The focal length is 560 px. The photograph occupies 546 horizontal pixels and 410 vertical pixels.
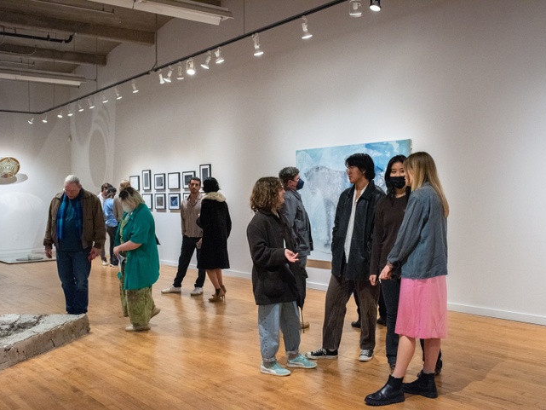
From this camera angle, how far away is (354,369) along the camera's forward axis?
4.36 metres

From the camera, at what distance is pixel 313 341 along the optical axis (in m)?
5.27

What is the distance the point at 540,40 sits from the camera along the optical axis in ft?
18.9

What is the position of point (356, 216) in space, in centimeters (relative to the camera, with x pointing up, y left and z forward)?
(-9, -67, 447)

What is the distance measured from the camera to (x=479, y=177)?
627 centimetres

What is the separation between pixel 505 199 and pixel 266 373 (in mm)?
3419

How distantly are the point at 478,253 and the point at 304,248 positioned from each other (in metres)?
2.22

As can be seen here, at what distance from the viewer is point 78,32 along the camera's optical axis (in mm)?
11069

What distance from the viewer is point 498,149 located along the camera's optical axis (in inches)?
240

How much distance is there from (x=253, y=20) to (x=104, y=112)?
20.3ft

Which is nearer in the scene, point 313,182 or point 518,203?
point 518,203

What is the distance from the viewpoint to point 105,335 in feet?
18.6

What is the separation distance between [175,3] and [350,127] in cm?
298

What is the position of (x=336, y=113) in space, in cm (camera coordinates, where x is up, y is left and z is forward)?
(128, -90, 785)

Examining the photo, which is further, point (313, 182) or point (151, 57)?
point (151, 57)

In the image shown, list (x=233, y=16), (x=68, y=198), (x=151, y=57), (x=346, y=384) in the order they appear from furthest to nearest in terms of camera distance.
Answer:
(x=151, y=57)
(x=233, y=16)
(x=68, y=198)
(x=346, y=384)

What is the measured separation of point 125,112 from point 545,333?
1053cm

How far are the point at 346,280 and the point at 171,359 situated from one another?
163cm

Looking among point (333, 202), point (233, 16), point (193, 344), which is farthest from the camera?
point (233, 16)

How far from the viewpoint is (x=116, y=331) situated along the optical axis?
584 cm

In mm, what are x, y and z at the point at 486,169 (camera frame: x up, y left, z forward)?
(399, -2382, 6202)

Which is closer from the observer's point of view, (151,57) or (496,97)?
(496,97)

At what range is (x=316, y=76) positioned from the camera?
8.15 meters
